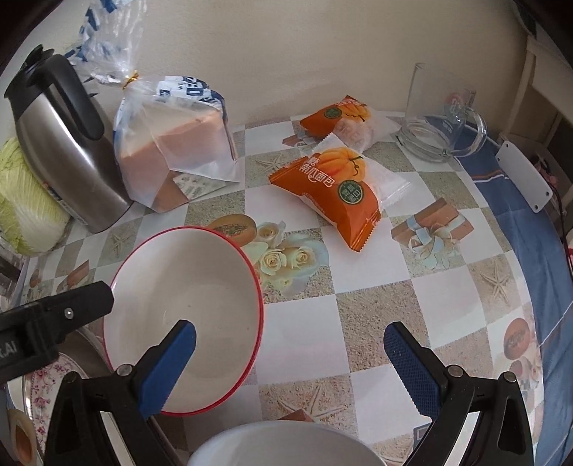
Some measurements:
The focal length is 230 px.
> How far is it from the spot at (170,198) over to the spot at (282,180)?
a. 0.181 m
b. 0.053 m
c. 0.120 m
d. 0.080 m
c.
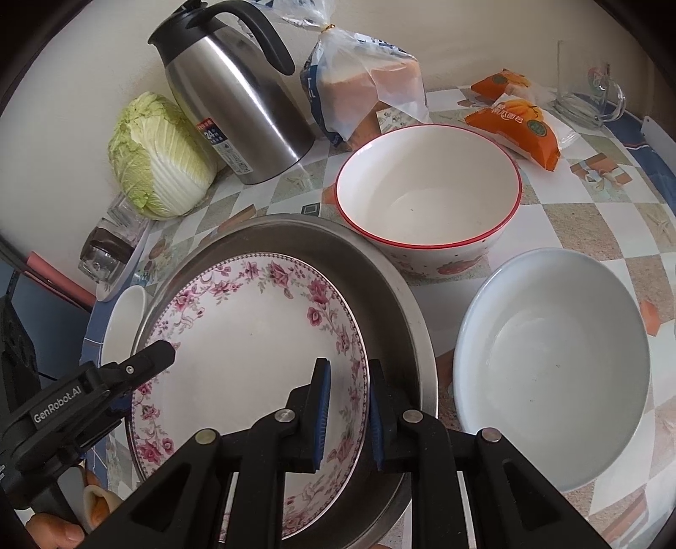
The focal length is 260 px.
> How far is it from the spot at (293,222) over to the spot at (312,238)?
0.021 m
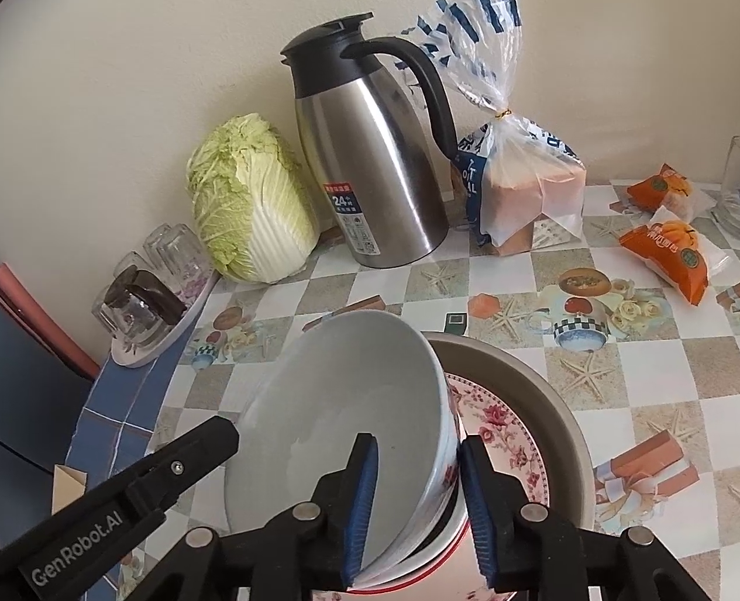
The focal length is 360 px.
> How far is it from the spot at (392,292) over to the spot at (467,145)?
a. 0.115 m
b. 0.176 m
b.
